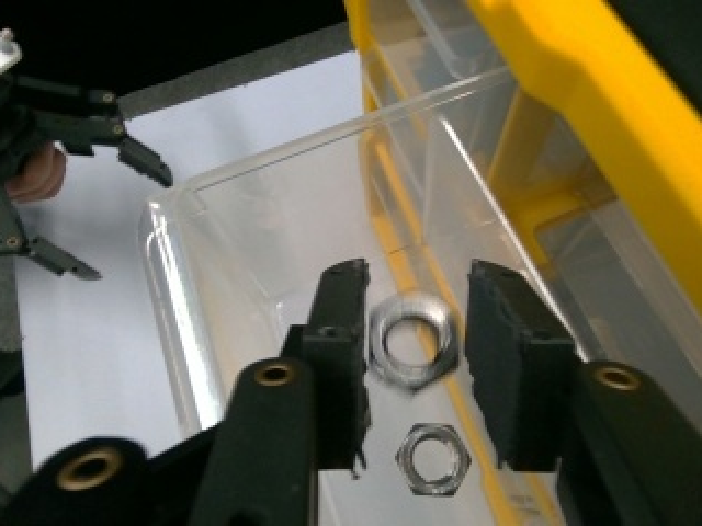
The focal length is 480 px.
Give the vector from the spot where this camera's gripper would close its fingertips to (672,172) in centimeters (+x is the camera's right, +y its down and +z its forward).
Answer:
(4.4, -2.3, -3.0)

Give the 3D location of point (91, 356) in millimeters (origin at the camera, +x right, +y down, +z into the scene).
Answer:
(-215, 77, 403)

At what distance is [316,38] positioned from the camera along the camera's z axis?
4.227 ft

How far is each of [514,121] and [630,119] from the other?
54 mm

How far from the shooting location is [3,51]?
246 millimetres

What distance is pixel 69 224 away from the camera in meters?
0.456

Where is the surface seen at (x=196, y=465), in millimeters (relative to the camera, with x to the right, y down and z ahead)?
(-21, 27, 65)

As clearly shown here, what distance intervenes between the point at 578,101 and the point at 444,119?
0.111 ft

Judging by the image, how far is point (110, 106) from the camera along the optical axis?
1.036 feet

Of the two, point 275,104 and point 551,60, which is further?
point 275,104

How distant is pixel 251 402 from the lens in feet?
0.207

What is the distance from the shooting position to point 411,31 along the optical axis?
0.198 metres

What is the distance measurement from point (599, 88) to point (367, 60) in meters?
0.182

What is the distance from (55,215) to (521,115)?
46.1cm

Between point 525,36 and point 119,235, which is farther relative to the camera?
point 119,235

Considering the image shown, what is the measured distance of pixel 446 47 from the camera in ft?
0.428

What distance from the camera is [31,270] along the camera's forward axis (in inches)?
17.25

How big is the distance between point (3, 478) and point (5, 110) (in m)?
0.342

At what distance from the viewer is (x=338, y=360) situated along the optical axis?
74mm

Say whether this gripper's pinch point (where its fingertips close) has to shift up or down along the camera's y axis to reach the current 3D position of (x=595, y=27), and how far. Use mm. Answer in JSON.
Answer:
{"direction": "up", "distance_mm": 55}

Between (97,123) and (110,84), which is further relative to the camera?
(110,84)

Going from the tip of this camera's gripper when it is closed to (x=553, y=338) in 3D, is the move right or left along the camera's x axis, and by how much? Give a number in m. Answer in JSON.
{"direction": "right", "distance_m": 0.017}

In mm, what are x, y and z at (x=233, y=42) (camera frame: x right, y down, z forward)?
(-292, -551, 1200)

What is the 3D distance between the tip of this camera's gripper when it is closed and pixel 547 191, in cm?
10.9

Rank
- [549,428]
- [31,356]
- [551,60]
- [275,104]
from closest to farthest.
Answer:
[549,428]
[551,60]
[31,356]
[275,104]

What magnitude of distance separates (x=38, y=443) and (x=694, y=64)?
45.7cm

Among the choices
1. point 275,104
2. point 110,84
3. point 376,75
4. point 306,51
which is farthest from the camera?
point 306,51
